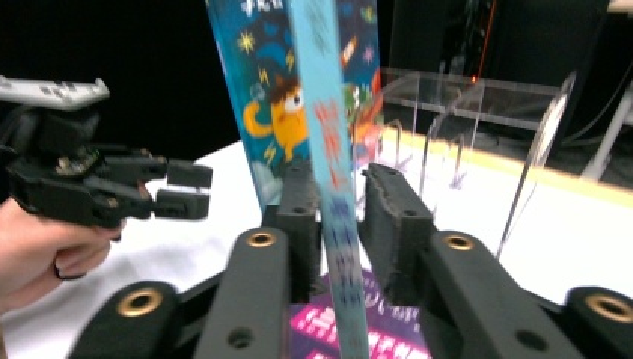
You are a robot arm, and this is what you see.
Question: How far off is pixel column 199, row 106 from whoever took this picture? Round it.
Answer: approximately 130 cm

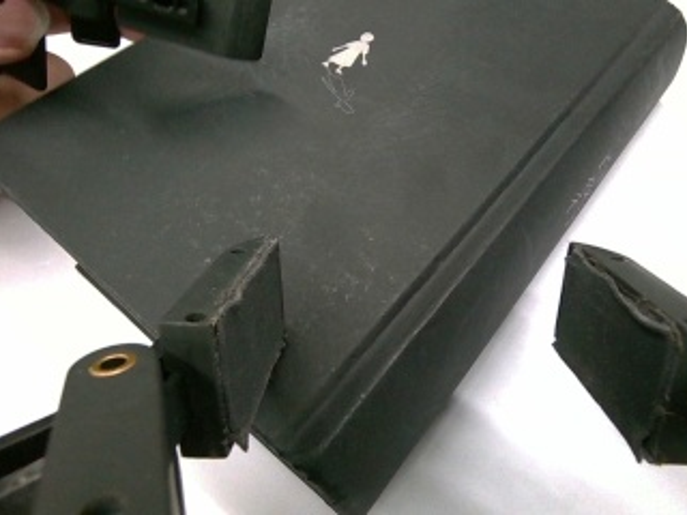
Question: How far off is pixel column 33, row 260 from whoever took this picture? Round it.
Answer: approximately 23 cm

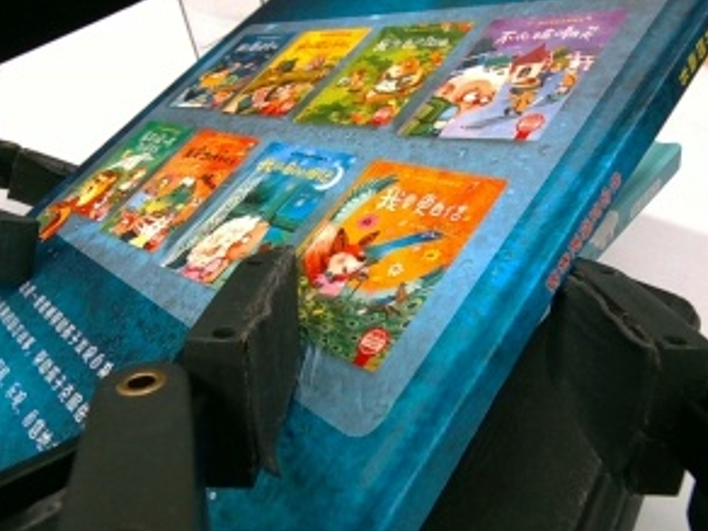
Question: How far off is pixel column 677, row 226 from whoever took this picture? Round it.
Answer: approximately 26 cm

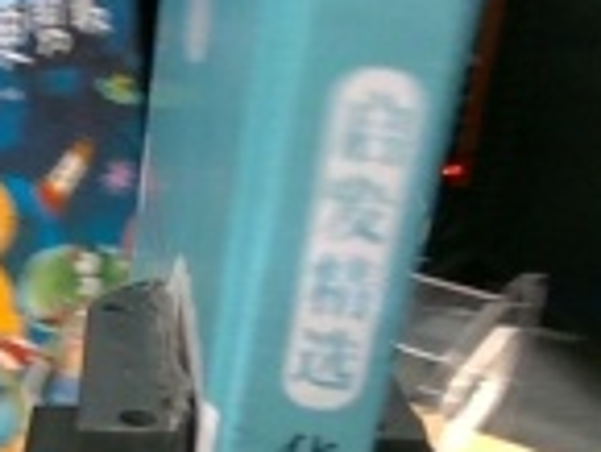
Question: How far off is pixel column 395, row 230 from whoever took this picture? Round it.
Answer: approximately 7 cm

